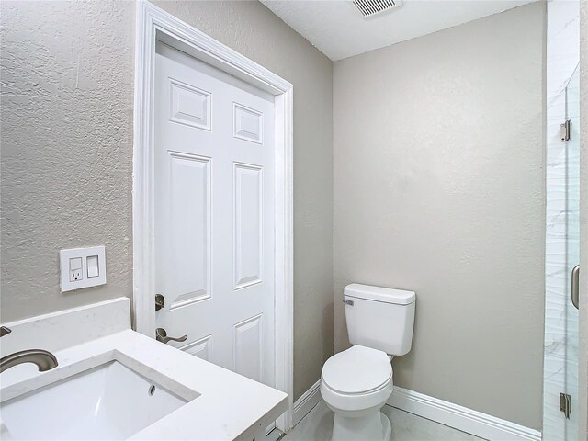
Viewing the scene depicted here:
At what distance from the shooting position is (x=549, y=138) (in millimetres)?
1527

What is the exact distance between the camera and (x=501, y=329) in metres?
1.69

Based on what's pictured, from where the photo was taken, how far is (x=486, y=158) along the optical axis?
5.64 ft

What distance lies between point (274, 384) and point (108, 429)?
1139 mm

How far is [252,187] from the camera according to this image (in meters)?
1.66

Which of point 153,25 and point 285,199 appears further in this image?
point 285,199

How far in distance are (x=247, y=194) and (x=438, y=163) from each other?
3.70 feet

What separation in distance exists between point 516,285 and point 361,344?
35.8 inches

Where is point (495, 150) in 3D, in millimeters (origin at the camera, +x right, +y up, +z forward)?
(1086, 378, 1694)

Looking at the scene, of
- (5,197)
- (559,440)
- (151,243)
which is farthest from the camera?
(559,440)

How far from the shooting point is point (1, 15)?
788 mm

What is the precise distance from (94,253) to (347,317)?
1.50 m

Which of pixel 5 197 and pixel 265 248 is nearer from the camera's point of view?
pixel 5 197

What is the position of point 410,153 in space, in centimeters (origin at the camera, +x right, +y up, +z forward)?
(71, 41, 193)

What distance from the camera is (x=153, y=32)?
1.11m

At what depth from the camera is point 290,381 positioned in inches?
69.9

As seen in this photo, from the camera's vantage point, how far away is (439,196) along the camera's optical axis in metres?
1.85

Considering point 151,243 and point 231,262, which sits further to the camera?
point 231,262

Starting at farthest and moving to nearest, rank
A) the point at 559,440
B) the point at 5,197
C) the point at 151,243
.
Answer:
the point at 559,440 > the point at 151,243 > the point at 5,197

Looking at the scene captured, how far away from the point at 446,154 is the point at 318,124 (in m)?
0.80

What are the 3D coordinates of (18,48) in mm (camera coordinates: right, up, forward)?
(-714, 447, 816)

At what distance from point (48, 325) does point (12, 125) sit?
1.74ft

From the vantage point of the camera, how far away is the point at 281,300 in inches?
69.6
